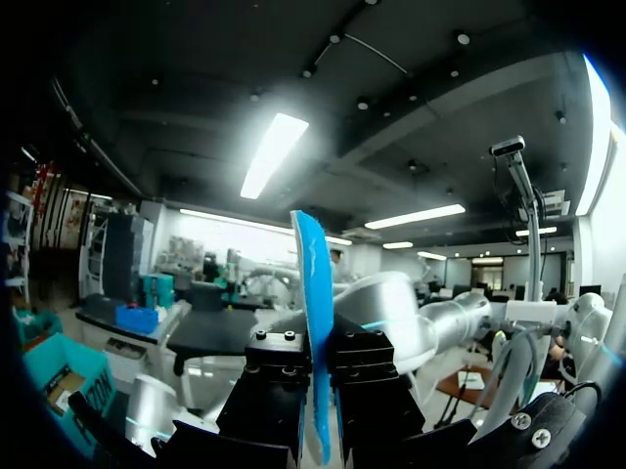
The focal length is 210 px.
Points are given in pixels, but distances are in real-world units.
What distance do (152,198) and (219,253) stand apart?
282.2 cm

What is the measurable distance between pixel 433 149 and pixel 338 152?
1620 mm

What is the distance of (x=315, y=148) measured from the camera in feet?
10.653

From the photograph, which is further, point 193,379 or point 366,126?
point 366,126

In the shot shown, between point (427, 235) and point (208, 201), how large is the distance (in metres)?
7.199

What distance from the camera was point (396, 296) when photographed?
0.305 metres

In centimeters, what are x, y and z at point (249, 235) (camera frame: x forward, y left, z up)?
(638.8, 233.4, 20.5)

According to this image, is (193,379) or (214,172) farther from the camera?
(214,172)

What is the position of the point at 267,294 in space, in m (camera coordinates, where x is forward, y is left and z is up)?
(5.821, 1.616, -1.544)

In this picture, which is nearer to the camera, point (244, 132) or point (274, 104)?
point (274, 104)

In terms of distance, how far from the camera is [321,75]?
1755mm

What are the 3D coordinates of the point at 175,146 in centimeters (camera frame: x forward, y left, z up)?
(307.7, 298.6, 196.3)

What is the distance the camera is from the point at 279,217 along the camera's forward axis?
21.470ft

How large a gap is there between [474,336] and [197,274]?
21.807 feet

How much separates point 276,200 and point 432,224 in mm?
4896

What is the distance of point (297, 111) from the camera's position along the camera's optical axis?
2418mm

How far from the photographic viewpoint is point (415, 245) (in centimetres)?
662.7

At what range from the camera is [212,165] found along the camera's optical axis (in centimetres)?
402.4

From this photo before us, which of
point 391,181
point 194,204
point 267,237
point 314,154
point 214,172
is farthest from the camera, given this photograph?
point 267,237

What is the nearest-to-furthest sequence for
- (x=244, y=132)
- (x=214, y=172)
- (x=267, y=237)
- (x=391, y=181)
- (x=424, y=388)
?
(x=424, y=388) < (x=244, y=132) < (x=391, y=181) < (x=214, y=172) < (x=267, y=237)

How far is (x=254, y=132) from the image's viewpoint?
2574 millimetres

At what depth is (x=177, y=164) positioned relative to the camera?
3.843m

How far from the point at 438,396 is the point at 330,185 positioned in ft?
14.572
